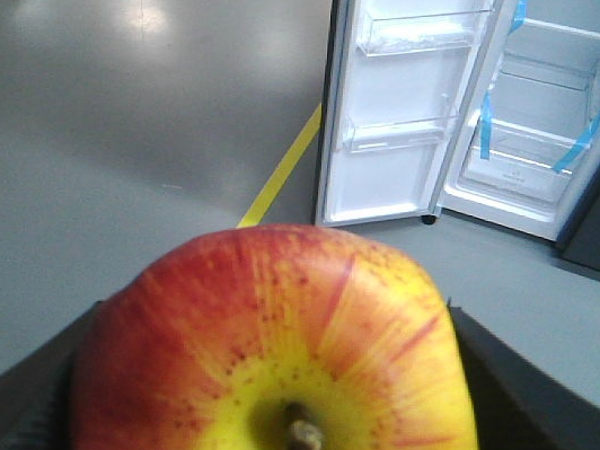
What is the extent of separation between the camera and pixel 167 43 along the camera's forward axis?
2484 millimetres

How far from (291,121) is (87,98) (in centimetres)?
82.1

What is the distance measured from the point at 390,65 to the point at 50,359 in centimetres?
127.7

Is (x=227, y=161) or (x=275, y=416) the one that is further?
(x=227, y=161)

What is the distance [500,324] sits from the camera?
1.540 metres

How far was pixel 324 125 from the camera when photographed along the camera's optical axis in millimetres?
1399

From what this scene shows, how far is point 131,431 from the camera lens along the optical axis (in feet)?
0.274

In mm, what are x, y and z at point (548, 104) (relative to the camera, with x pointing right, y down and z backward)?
(796, -389, -1813)

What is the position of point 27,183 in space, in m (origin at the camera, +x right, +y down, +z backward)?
(-0.914, -0.140, -1.842)

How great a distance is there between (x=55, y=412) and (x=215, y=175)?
1840 millimetres

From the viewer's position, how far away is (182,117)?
2114 mm

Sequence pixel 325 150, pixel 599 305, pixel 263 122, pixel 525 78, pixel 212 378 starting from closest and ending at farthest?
pixel 212 378 < pixel 325 150 < pixel 599 305 < pixel 525 78 < pixel 263 122

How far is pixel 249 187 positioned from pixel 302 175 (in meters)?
0.188

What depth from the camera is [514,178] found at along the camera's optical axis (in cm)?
167.7

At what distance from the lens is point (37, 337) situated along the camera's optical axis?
1.442 meters

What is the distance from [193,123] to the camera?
2.089m

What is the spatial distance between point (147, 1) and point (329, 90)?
185.2 cm

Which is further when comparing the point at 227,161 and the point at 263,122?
the point at 263,122

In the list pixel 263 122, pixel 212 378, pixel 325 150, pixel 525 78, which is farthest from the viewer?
pixel 263 122

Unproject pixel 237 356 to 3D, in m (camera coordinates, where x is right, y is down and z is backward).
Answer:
(-0.010, 0.020, -0.085)

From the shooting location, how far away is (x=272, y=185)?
186.7cm

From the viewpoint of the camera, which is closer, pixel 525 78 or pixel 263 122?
pixel 525 78

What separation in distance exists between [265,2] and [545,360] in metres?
2.128
